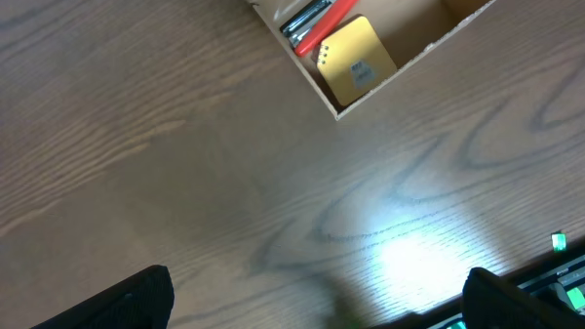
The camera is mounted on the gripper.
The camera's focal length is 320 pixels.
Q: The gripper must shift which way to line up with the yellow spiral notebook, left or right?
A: right
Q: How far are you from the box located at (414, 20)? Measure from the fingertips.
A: 37.8cm
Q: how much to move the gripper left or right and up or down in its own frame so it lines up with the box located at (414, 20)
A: right by 12.1cm / up by 6.9cm
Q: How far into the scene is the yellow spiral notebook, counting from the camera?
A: 38.2cm
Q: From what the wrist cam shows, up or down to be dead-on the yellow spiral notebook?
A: up
